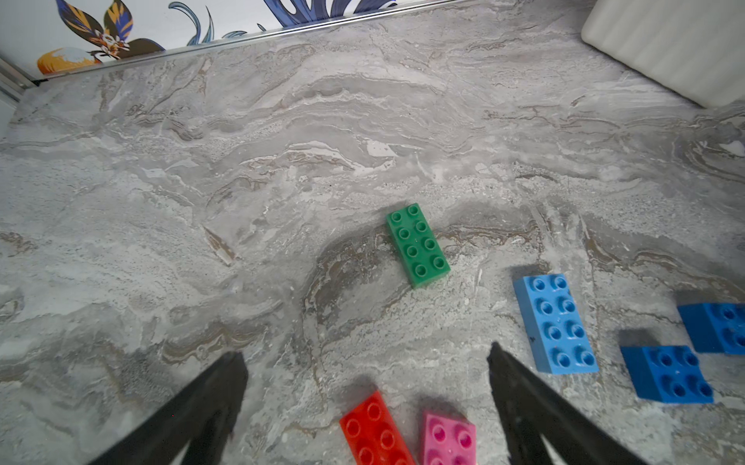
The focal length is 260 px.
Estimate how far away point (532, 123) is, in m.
0.29
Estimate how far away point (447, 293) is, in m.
0.22
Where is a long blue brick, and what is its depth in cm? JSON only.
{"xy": [557, 336], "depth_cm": 18.6}
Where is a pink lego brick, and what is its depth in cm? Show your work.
Location: (448, 441)
Edges: (422, 438), (475, 438)
Apparent span = 475 - 422 = 53 px
True span ≈ 3.3 cm
Depth = focal length · true span / apparent span = 260 · 3.3 / 53 = 16.2 cm
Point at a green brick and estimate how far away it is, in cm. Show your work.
Location: (425, 264)
Edges: (401, 209), (432, 280)
Apparent span = √((432 - 401)² + (280 - 209)²) = 77 px
True span ≈ 6.4 cm
Depth = focal length · true span / apparent span = 260 · 6.4 / 77 = 21.6 cm
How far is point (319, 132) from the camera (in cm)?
30.5
